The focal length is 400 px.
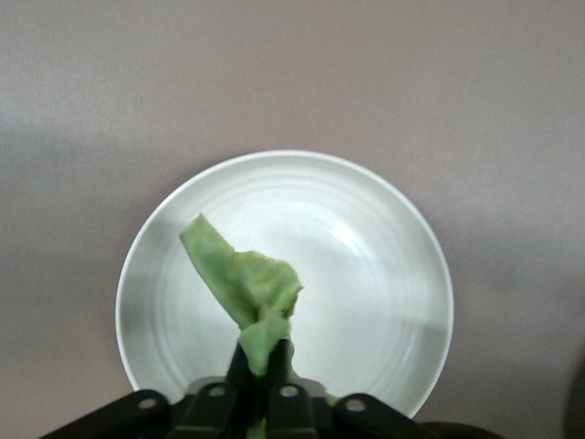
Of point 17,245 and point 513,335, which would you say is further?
point 513,335

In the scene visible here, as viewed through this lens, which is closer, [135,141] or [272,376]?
[272,376]

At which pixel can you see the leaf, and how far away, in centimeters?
(243, 287), 14.6 centimeters

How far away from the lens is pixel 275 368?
0.442 ft

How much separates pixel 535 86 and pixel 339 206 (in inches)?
5.81

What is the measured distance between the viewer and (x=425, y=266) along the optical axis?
240mm

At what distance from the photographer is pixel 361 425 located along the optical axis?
102mm

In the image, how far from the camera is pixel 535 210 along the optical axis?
10.25 inches

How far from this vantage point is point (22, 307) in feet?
0.815

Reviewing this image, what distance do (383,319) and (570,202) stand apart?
0.479ft

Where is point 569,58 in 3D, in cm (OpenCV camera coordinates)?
(17.5, -10.1, 25.2)

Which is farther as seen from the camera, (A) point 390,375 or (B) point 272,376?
(A) point 390,375

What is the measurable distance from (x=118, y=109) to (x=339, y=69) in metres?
0.137

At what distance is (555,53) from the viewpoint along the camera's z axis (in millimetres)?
251

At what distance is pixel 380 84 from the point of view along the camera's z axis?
0.809ft

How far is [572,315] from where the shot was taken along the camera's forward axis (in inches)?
10.60

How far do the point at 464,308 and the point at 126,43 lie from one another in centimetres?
27.1

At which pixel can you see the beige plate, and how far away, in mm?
(367,271), 248 mm

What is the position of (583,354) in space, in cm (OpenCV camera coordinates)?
(20.1, 9.3, 27.3)
